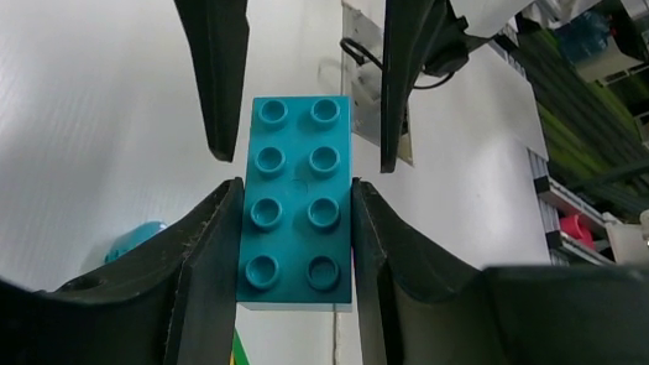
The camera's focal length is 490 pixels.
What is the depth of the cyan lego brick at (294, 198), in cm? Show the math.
Real span ≈ 6.5 cm
Endpoints: (294, 98), (294, 307)
Span in the image = 307 - 98 = 209 px
Depth = focal length * real span / span in the image = 490 * 6.5 / 209 = 15.2 cm
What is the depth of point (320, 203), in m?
0.14
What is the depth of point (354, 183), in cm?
14.2
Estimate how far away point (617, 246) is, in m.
1.04
